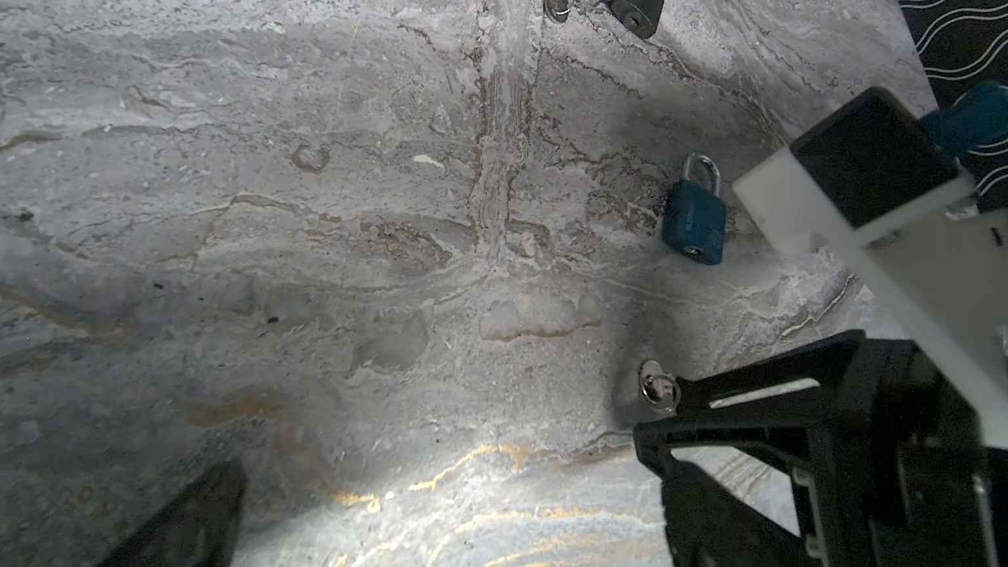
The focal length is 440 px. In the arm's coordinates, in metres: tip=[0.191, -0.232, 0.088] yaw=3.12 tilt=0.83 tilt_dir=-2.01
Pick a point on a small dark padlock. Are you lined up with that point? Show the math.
Small dark padlock: pixel (638, 2)
Going straight down, the gripper lands at: (364, 446)
Offset right in the image: about 0.150 m
Offset up in the image: about 0.225 m
Image right, in the arm's axes = (cos(yaw), sin(yaw)) = (cos(3.12), sin(3.12)) = (-1.000, 0.022)
Image up, in the arm's axes = (-sin(yaw), cos(yaw)) = (-0.022, -1.000)
Move = offset right * image right + offset up * image up = 0.150 * (-1.000, 0.022) + 0.225 * (-0.022, -1.000) = (-0.155, -0.222) m
New position = tip + move = (0.191, -0.232) + (-0.155, -0.222) = (0.036, -0.454) m
Distance to move = sqrt((-0.155)^2 + (-0.222)^2) = 0.271 m
Lined up (within 0.02 m)? 0.271 >= 0.02, so no
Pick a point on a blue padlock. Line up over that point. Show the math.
Blue padlock: pixel (694, 220)
Going straight down, the gripper lands at: (364, 446)
Offset right in the image: about 0.176 m
Offset up in the image: about 0.100 m
Image right, in the arm's axes = (cos(yaw), sin(yaw)) = (cos(3.12), sin(3.12)) = (-1.000, 0.022)
Image up, in the arm's axes = (-sin(yaw), cos(yaw)) = (-0.022, -1.000)
Move = offset right * image right + offset up * image up = 0.176 * (-1.000, 0.022) + 0.100 * (-0.022, -1.000) = (-0.178, -0.096) m
New position = tip + move = (0.191, -0.232) + (-0.178, -0.096) = (0.013, -0.328) m
Distance to move = sqrt((-0.178)^2 + (-0.096)^2) = 0.202 m
Lined up before the move (within 0.02 m)? 0.202 >= 0.02, so no
